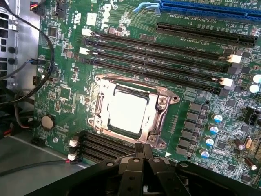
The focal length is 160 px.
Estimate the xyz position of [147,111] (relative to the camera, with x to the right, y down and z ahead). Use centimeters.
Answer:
(1.9, 1.3, 17.7)

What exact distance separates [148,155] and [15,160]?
0.602 ft

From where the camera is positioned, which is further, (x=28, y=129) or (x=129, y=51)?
(x=28, y=129)

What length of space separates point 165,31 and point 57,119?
18.1 centimetres

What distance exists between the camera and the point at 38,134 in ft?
0.792

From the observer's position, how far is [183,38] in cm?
16.1

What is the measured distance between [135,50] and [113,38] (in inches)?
1.15

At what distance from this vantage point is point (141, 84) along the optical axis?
0.180 metres

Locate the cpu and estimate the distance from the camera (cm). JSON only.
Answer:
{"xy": [127, 111], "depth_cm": 18.4}

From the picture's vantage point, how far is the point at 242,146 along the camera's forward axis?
0.498ft

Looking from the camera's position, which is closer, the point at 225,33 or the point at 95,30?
the point at 225,33

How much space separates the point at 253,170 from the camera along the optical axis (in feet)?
0.537

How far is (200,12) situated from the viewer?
0.144m

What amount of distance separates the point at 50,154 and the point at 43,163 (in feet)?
0.077

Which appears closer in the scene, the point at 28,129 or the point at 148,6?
the point at 148,6

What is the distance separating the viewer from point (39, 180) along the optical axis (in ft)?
0.595

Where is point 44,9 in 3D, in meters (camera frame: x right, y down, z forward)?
(-0.108, -0.113, 0.200)

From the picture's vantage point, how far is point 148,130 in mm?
181
